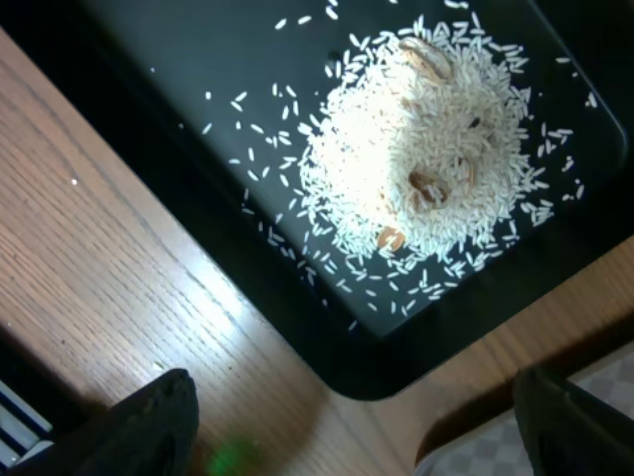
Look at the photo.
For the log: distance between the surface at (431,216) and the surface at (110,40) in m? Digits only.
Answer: 0.176
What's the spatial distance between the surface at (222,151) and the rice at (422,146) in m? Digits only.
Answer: 0.098
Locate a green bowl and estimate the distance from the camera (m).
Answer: no green bowl visible
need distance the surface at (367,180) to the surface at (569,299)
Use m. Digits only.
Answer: 0.121
